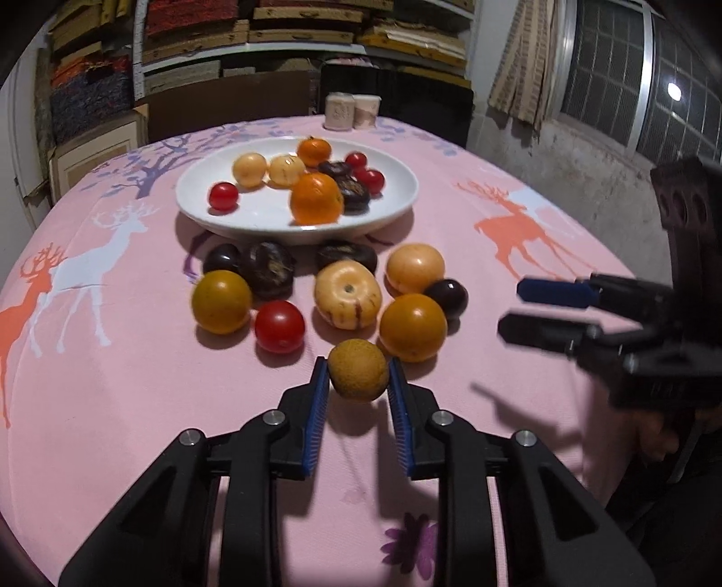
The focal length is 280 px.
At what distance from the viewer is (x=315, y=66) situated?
3.598ft

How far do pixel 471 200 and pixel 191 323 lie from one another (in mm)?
355

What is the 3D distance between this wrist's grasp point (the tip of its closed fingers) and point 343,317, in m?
0.032

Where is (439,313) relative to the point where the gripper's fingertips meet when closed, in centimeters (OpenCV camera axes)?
(4.6, -2.6, 1.7)

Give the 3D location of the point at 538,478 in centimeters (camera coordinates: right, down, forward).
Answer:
(4.6, 4.6, 4.7)

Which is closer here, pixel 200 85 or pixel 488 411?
pixel 488 411

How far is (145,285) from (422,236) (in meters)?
0.249

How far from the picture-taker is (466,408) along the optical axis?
0.452ft

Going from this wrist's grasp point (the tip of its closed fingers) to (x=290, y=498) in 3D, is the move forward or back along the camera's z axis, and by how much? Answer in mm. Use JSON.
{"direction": "back", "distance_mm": 34}

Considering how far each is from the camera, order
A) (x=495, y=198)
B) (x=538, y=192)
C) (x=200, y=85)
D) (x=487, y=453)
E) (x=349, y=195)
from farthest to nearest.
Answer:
(x=538, y=192) > (x=200, y=85) > (x=495, y=198) > (x=349, y=195) > (x=487, y=453)

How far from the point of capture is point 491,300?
0.203 metres

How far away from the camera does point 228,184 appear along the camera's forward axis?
0.229 meters

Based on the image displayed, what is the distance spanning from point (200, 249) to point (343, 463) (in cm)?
19.9

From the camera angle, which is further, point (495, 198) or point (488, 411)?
point (495, 198)

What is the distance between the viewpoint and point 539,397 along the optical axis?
14.3cm

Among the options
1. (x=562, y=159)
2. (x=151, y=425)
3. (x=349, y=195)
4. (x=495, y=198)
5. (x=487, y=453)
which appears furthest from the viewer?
(x=562, y=159)

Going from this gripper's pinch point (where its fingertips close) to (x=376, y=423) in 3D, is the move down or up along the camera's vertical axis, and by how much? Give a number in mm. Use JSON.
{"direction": "down", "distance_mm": 28}

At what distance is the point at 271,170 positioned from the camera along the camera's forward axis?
271 mm

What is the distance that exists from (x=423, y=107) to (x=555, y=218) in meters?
1.359

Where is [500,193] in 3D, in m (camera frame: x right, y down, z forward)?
(0.229, -0.165, 0.379)

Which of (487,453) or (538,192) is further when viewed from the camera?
(538,192)

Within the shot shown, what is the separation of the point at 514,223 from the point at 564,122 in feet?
4.765

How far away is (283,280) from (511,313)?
0.446ft

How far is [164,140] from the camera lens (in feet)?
1.585

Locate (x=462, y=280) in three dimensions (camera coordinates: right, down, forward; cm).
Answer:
(8.7, -1.4, 21.7)

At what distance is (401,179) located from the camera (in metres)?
0.295

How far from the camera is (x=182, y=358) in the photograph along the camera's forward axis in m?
0.138
